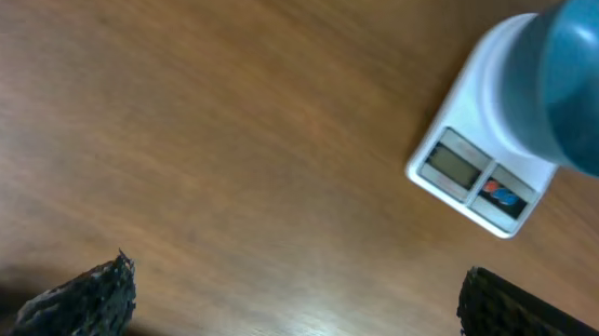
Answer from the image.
Question: In the actual world, pixel (241, 198) is how far from pixel (501, 1)? A rough figure will do. Answer in a sentence.
Answer: They're about 13 in apart.

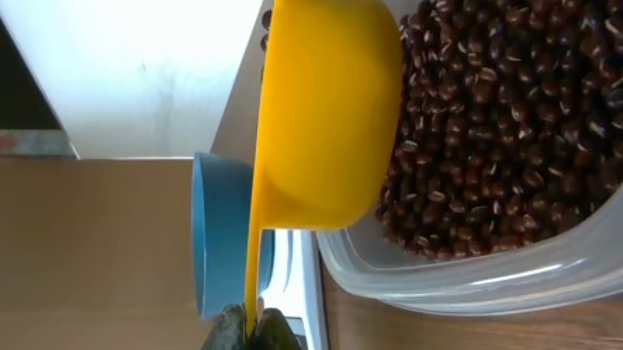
Question: In the actual world, pixel (241, 242) is how far from pixel (203, 76)? A rough figure will do. Answer in a sentence.
Answer: They're about 21 in apart.

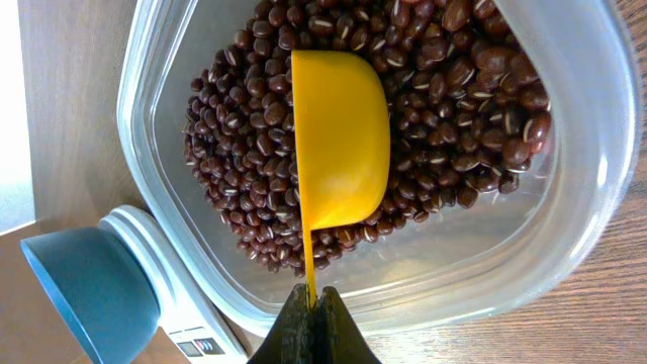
Question: In the actual world, pixel (189, 62) is how far from pixel (385, 272)? A rough figure will do. Answer in a sentence.
Answer: They're about 6 in apart.

